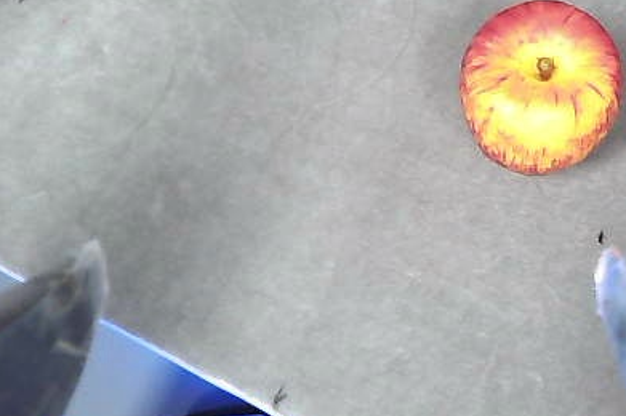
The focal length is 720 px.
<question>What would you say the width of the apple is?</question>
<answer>6.7 centimetres</answer>
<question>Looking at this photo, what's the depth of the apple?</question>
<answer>29.8 centimetres</answer>
